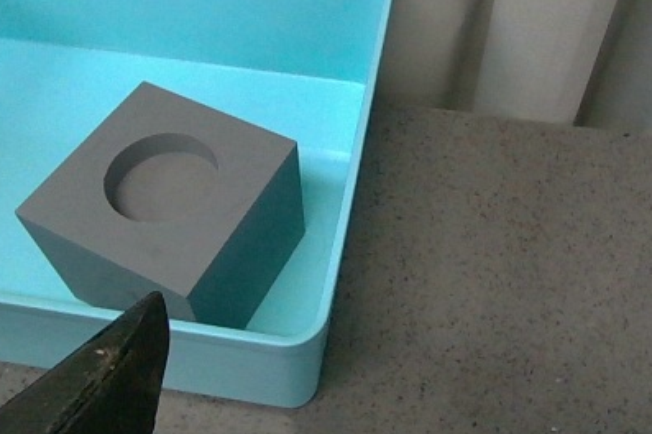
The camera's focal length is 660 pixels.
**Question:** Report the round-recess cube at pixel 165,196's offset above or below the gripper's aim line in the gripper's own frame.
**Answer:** Down 0.091 m.

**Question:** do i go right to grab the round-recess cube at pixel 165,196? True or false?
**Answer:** False.

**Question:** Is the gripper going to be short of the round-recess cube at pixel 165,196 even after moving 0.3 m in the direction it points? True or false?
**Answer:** False.

